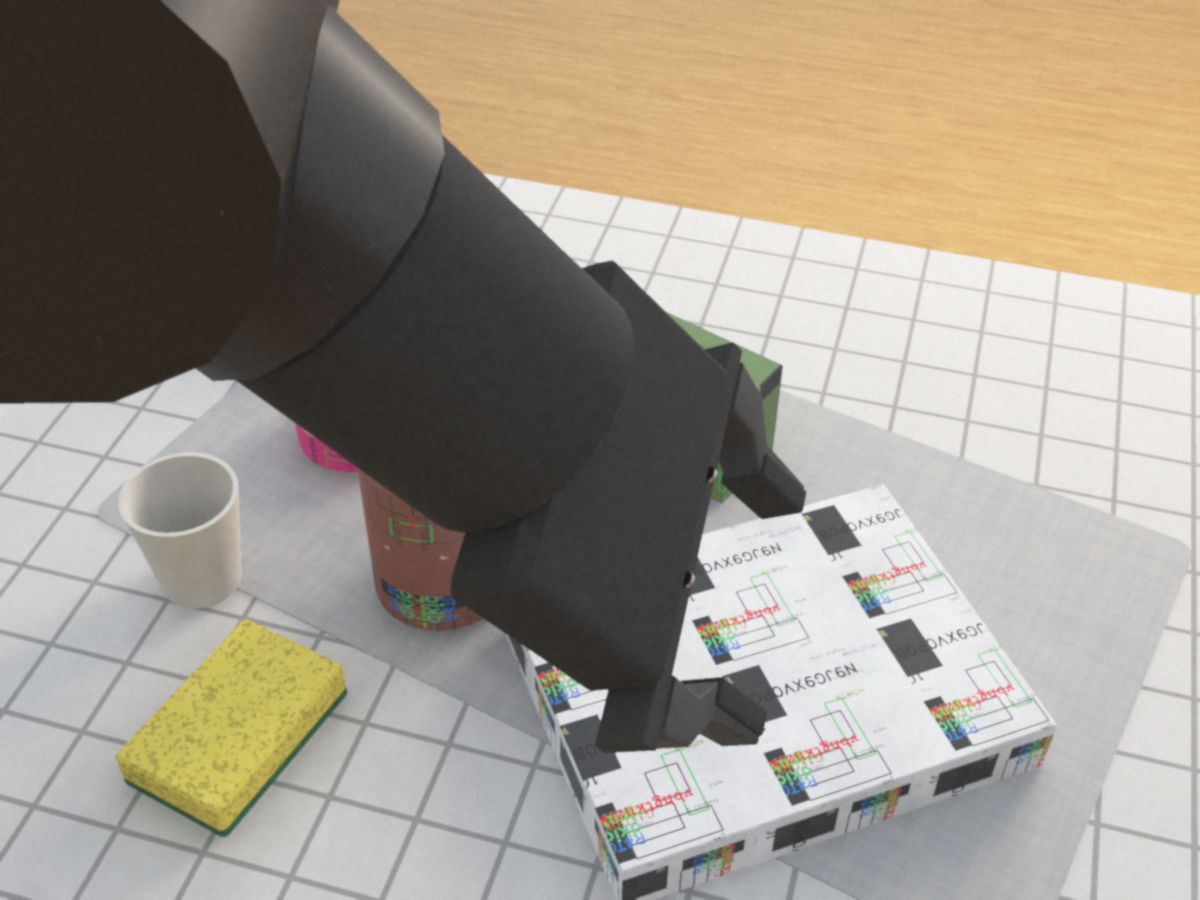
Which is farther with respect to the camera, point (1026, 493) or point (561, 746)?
point (1026, 493)

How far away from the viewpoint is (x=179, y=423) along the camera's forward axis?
1.041 m

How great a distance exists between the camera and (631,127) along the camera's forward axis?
8.414ft

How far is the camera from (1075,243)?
91.67 inches

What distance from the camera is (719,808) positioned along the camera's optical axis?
772mm

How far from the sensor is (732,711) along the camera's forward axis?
414 millimetres

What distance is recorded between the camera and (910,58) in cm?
274.2

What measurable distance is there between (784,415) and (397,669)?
0.340 meters

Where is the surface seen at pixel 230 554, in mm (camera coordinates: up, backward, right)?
(-64, -900, -226)

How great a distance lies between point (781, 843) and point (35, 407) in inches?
24.23

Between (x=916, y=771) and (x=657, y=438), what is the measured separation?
1.490ft

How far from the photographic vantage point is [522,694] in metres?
0.873

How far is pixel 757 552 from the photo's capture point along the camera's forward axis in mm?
901

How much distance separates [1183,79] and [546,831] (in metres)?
2.356

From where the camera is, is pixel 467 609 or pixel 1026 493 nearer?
pixel 467 609

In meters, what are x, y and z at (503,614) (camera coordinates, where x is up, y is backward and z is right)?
(-0.041, -0.366, -0.024)

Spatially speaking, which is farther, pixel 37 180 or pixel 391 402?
pixel 391 402
